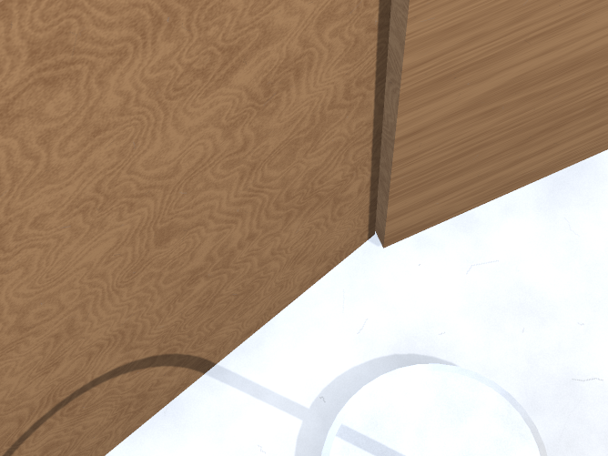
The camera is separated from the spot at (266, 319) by 71.1 centimetres.
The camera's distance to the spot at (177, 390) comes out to 69.9 centimetres.
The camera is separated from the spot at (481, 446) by 68.0 centimetres.
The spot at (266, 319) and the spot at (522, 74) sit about 26.4 centimetres from each other.
